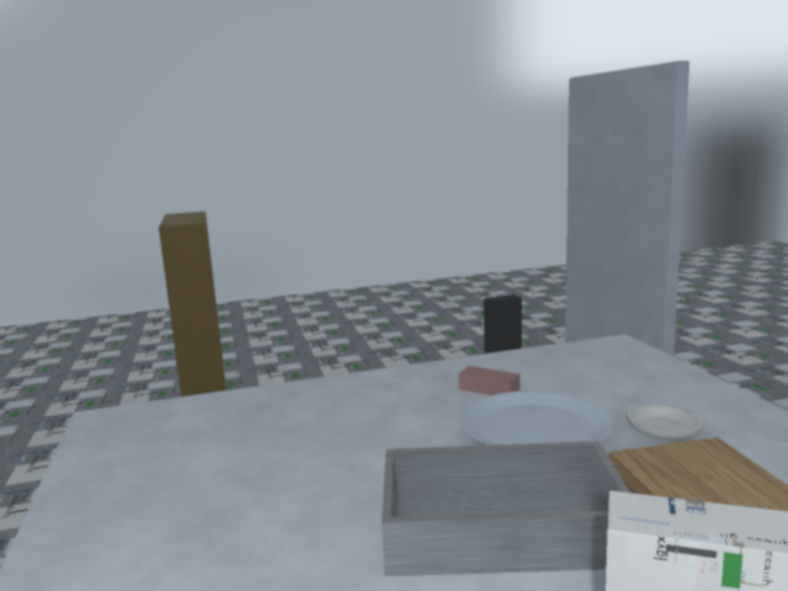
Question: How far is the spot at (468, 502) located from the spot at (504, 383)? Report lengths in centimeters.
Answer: 27.6

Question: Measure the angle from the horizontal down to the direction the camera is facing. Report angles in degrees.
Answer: 14

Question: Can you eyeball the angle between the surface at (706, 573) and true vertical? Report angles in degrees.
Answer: 0

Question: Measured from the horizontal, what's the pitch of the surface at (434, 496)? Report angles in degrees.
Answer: 0

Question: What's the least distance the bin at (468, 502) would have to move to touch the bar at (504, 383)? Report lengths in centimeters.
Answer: 22.8

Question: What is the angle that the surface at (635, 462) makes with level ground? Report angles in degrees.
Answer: 0

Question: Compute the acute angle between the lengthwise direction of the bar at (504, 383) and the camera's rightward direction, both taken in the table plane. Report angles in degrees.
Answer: 33

